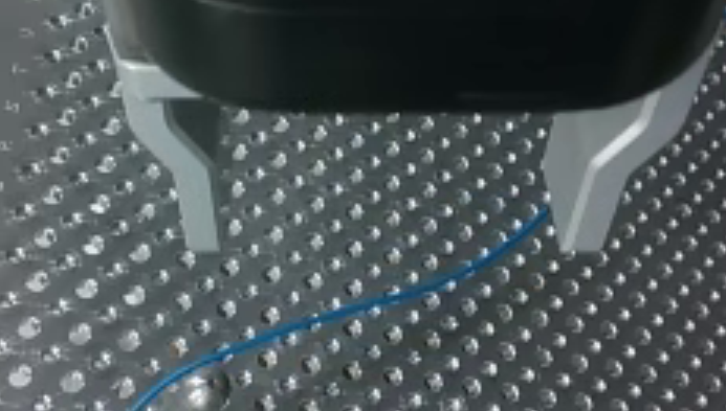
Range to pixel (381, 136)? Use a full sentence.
The z-distance from the camera to pixel (381, 136) is 0.488 metres.
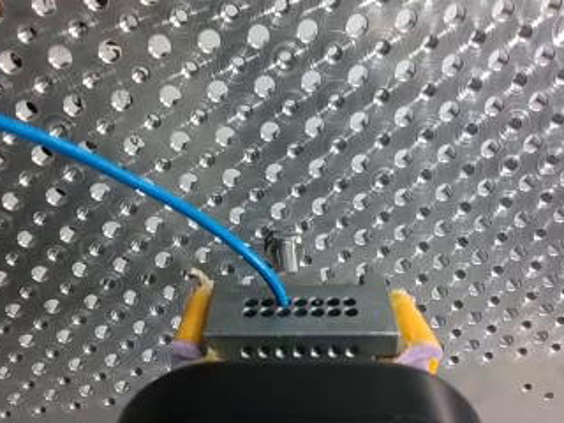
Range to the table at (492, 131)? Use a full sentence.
The z-distance from the camera to the table at (492, 131) is 0.252 metres.
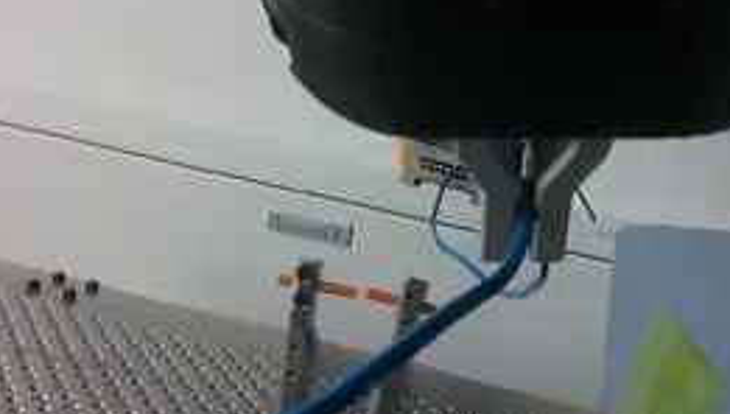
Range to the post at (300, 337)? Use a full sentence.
The z-distance from the camera to the post at (300, 337) is 0.223 metres.
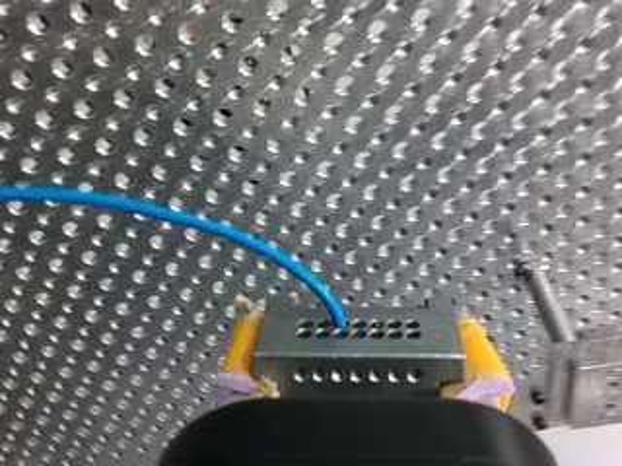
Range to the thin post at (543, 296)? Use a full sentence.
The z-distance from the camera to the thin post at (543, 296) is 0.328 metres.
